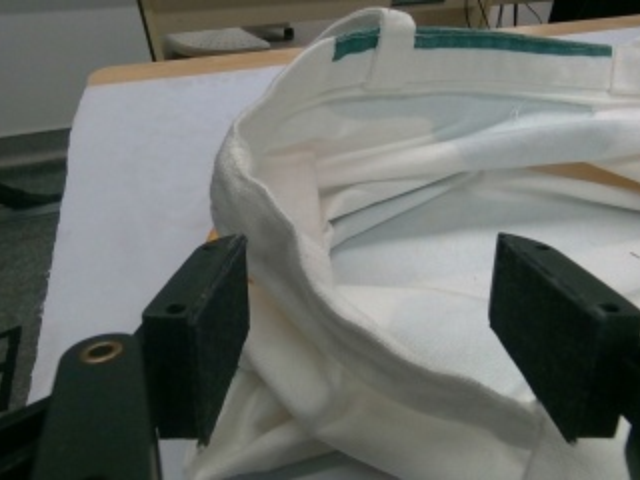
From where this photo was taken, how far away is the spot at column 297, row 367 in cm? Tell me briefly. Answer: It's roughly 13.6 centimetres from the lens.
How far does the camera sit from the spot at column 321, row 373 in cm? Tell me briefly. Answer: Estimated at 14.1 centimetres.
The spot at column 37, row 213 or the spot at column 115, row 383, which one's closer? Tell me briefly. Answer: Looks like the spot at column 115, row 383.
